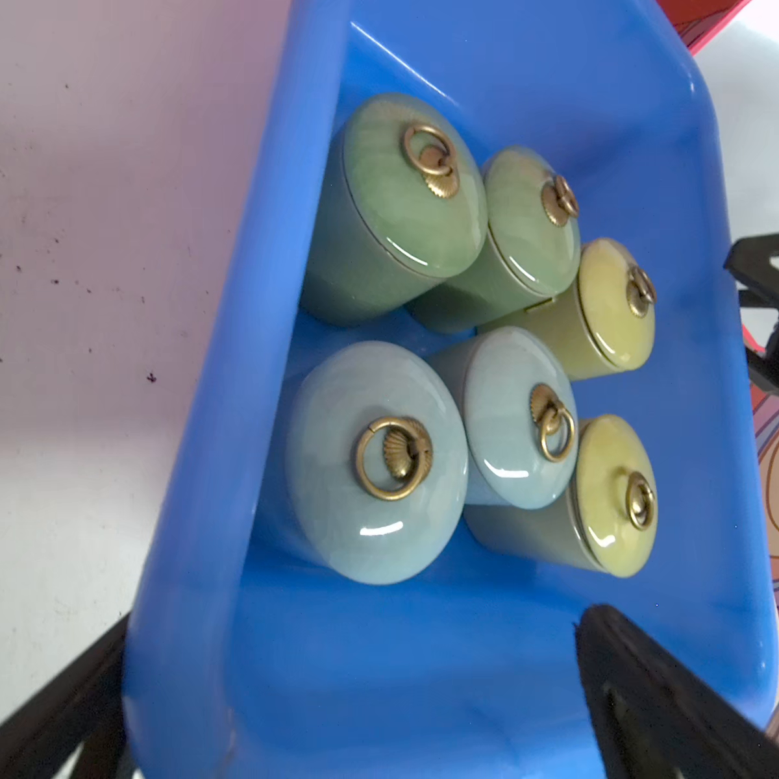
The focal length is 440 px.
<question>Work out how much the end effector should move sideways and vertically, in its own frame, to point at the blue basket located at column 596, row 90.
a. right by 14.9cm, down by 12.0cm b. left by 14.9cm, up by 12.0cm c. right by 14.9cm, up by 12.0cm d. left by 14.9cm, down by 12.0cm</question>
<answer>c</answer>
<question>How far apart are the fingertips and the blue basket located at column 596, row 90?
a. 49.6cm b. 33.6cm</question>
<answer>b</answer>
